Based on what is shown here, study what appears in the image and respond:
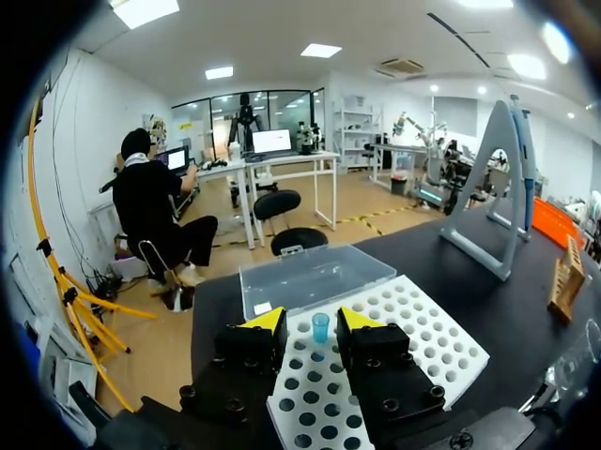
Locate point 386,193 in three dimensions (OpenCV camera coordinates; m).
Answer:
(1.211, -0.657, 2.980)

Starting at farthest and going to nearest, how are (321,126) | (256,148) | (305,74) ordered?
1. (321,126)
2. (305,74)
3. (256,148)

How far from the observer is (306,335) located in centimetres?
11.0

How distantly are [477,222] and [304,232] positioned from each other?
0.944 meters

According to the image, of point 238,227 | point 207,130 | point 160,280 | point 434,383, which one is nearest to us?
point 434,383

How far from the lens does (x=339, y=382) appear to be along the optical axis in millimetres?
82

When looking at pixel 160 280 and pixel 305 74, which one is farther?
pixel 305 74

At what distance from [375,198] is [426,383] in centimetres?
296.7

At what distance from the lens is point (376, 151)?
127.05 inches

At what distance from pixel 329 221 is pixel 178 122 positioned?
505.5 cm

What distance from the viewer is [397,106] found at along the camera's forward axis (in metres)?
4.262

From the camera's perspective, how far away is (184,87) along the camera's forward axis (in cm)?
313.2

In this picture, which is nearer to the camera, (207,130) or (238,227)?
(238,227)

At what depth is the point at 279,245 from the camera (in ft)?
3.540

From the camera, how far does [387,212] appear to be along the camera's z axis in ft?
7.685

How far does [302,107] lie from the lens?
4.962 meters

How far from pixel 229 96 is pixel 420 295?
19.550 feet

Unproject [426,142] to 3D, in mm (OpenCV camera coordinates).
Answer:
(1694, -1340, 2325)

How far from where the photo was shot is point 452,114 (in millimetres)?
3909

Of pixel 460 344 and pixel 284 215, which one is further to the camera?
pixel 284 215

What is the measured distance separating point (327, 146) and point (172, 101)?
4508mm

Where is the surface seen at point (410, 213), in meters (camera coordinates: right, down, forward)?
(1.276, -0.273, 2.306)

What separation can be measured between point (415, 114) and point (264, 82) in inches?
174.41
